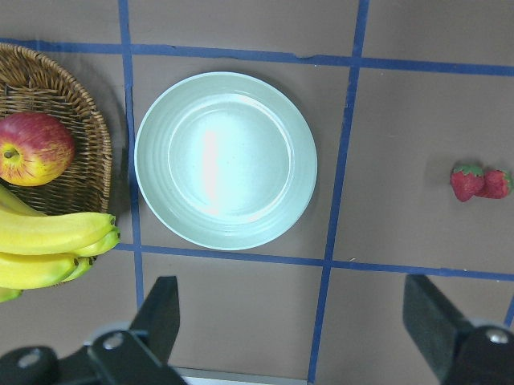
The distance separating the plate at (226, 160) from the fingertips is 27.6 cm.
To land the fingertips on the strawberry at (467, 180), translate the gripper 19.6 cm right, 0.2 cm up and 24.3 cm forward.
